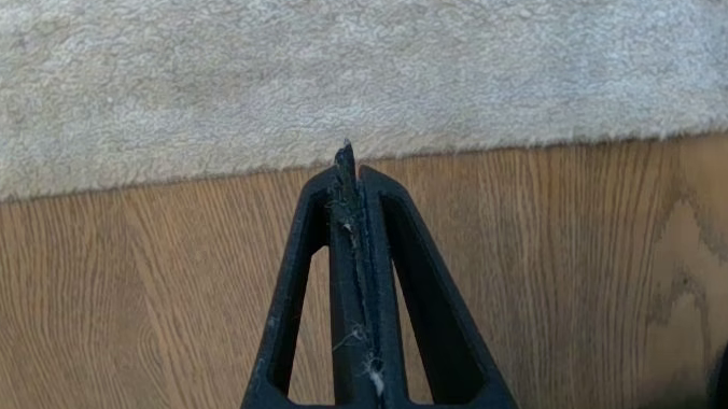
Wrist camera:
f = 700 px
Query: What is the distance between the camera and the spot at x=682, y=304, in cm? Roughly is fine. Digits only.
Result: 55
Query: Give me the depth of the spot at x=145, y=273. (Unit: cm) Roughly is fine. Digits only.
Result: 51
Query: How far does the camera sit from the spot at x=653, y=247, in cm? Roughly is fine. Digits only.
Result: 53
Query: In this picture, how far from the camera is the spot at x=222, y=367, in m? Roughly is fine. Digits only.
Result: 0.55
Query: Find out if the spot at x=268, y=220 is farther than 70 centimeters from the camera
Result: No
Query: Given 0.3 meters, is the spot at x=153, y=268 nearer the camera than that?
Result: No
